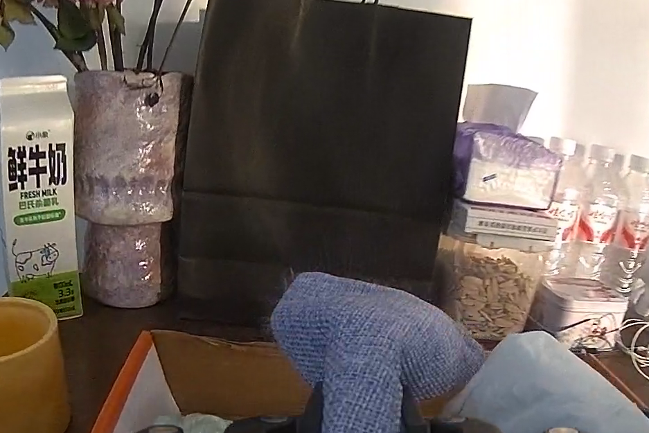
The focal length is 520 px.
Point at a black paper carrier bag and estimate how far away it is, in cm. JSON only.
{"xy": [326, 107], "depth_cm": 46.2}
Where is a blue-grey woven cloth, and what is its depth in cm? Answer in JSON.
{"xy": [365, 342], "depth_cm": 13.5}
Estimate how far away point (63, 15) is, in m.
0.380
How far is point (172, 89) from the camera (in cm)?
44.4
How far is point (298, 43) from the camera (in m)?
0.446
